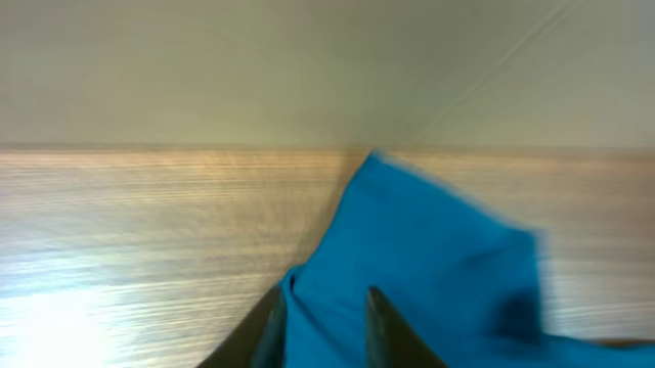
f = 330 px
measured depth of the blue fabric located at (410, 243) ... 25.9 cm.
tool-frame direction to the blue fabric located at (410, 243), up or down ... Down.
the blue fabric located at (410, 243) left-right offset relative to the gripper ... 6.5 cm right.
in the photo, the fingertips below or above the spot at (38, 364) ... Above.
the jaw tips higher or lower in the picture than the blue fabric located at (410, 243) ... Lower.
